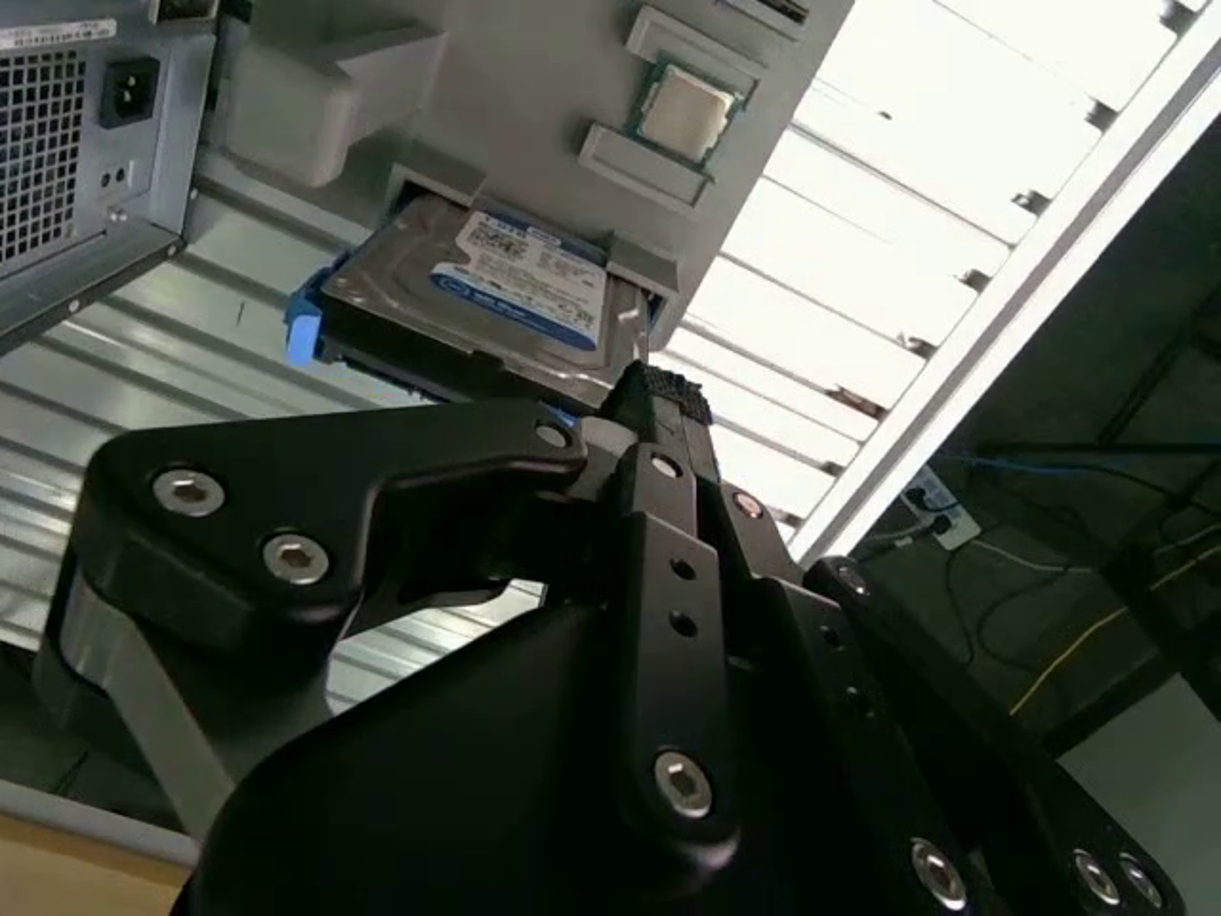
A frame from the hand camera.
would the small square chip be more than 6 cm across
nope
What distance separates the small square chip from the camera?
About 30.7 cm from the camera.
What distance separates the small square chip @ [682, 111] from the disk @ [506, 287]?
Around 11.4 cm, point to point.
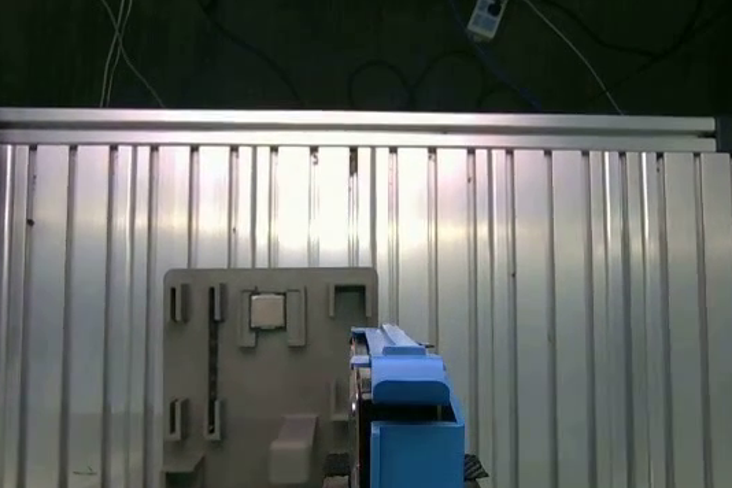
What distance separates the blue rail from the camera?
About 11.2 cm from the camera.
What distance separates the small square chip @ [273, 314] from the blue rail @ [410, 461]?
Around 42.0 cm, point to point.
